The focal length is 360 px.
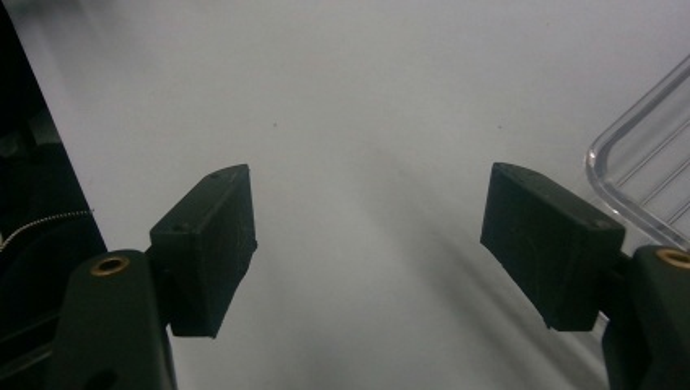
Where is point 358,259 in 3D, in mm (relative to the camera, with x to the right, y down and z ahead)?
(6, 28, 151)

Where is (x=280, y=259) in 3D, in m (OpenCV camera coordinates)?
(-0.029, 0.029, 0.161)

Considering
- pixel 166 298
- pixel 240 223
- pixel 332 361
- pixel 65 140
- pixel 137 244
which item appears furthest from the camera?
pixel 65 140

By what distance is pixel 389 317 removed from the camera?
14.0cm

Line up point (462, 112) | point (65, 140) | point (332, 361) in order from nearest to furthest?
1. point (332, 361)
2. point (462, 112)
3. point (65, 140)

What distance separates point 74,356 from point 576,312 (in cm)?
9.1

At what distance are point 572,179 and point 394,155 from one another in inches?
2.87

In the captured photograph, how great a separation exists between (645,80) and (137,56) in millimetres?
293

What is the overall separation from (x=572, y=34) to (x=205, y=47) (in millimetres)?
208

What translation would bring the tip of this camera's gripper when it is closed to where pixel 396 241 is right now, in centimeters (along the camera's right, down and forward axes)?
(1.3, 1.3, 3.8)

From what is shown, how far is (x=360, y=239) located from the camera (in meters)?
0.15

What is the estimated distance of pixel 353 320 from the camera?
143 millimetres

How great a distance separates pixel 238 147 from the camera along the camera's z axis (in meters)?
0.19

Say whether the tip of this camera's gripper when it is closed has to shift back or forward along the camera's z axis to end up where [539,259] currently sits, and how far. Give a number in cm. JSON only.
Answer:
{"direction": "back", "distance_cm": 3.3}

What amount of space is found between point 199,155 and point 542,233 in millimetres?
175

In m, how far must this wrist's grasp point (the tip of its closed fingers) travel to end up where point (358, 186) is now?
0.05

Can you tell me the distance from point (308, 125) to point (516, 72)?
4.07 inches

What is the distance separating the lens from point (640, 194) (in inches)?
5.15

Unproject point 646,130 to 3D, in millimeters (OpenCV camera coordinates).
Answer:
(120, -25, 139)

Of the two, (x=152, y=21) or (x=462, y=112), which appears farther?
(x=152, y=21)

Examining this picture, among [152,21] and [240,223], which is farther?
[152,21]

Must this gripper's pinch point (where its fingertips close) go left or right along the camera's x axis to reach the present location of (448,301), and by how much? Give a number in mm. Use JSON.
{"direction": "right", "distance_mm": 31}

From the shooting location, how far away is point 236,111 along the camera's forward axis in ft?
0.66

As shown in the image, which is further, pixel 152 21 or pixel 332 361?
pixel 152 21

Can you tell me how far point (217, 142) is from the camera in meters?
0.20

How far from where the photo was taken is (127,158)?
0.21 metres

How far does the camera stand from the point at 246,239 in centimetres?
9.7
